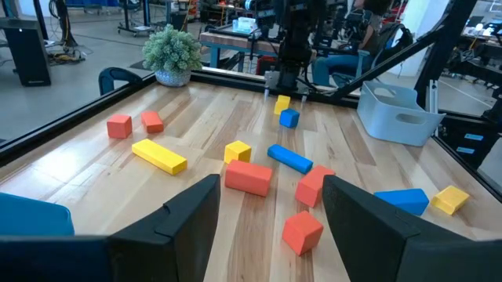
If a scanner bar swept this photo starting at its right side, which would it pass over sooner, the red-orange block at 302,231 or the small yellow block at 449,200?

the small yellow block

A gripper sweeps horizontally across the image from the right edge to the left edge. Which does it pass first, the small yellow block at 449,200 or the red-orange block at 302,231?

the small yellow block

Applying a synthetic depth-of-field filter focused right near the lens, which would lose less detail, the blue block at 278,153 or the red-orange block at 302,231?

the red-orange block

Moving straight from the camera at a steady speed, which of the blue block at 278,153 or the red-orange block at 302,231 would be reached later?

the blue block

